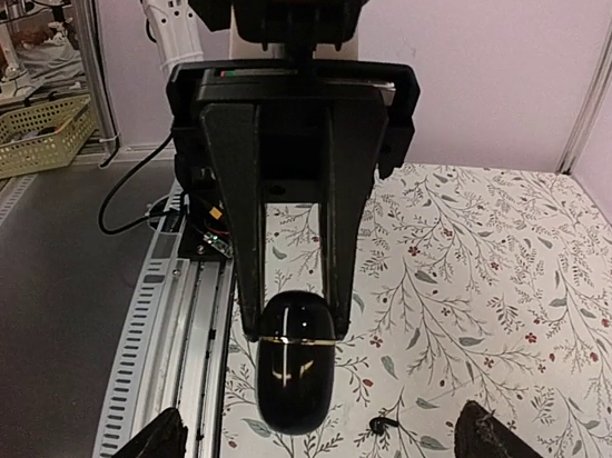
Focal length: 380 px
> Compute the lateral displacement of the charging case at pixel <292, 375> from the center of the fingertips. Roughly is fine.
7 mm to the left
> how much further forward from the gripper tips to the charging case at pixel <292, 375>
Roughly is fine.
7 mm
